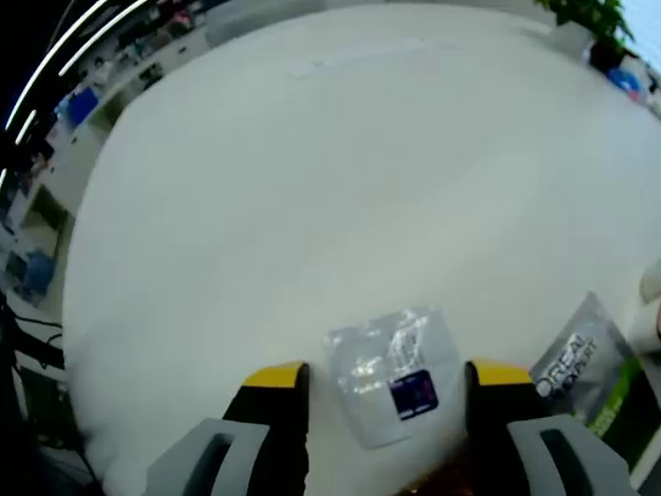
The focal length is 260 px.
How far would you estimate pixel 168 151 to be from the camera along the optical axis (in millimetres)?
262

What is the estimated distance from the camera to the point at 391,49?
1.012ft

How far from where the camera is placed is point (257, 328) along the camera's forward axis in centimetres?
13.8

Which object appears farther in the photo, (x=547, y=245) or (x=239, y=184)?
(x=239, y=184)

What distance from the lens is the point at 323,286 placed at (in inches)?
5.64

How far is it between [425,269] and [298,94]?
0.243 m

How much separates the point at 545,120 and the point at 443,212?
0.689 feet

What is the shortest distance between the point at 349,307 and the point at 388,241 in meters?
0.045

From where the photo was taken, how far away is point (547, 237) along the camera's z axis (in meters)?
0.129

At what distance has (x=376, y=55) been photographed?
298mm

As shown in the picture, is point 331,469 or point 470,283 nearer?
point 331,469

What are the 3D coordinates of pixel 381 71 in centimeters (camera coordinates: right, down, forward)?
(5.3, -22.1, 26.4)

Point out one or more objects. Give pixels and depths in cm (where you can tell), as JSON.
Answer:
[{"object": "green potted plant", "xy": [582, 5]}, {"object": "dark blue label", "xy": [414, 396], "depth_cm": 10.6}]

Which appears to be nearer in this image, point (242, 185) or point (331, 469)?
point (331, 469)

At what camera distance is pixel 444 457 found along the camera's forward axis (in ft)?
0.283

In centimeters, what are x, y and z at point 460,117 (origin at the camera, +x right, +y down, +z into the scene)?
(11.7, -12.5, 19.8)

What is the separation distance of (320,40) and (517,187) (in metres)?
0.447

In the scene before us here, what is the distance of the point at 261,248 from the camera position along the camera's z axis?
16.3 cm
